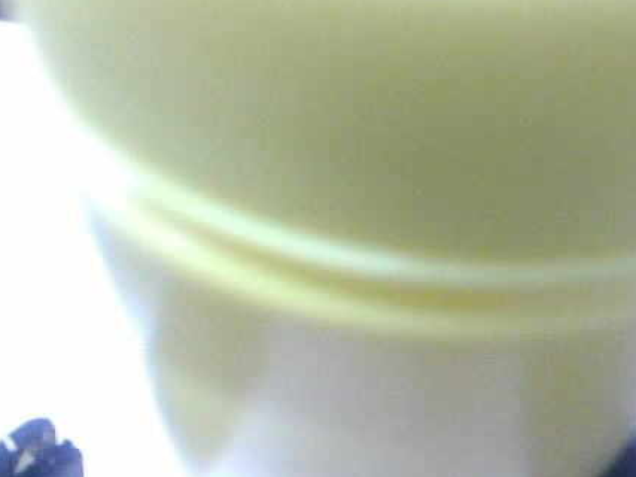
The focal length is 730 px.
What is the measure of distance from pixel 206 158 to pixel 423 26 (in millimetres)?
74

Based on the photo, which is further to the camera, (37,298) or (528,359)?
(37,298)

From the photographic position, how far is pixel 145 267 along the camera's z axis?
223 millimetres

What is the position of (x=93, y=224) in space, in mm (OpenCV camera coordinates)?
(-77, -5, 250)

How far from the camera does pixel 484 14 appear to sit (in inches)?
7.60

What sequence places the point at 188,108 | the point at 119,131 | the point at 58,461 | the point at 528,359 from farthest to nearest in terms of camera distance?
the point at 119,131, the point at 188,108, the point at 528,359, the point at 58,461

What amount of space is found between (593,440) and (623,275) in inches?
5.22

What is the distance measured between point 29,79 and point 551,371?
231 millimetres

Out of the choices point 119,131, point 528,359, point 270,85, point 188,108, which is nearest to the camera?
point 528,359

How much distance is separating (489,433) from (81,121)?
18.3cm

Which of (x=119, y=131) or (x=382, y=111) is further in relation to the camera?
(x=119, y=131)

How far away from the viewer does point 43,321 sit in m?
0.22

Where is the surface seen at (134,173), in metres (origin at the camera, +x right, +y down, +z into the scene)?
(-0.061, -0.022, 0.244)

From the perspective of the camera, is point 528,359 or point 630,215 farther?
point 630,215

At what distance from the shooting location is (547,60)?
7.77 inches

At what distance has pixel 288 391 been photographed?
0.540ft

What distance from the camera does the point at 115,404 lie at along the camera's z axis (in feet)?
0.65

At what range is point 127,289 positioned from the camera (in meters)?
0.23

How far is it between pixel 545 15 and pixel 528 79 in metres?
0.02

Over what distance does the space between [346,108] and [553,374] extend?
85 millimetres

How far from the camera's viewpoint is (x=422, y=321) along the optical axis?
16.9 centimetres

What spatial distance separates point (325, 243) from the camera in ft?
0.65

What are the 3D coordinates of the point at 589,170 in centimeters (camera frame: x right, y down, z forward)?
(7.7, -1.9, 21.1)
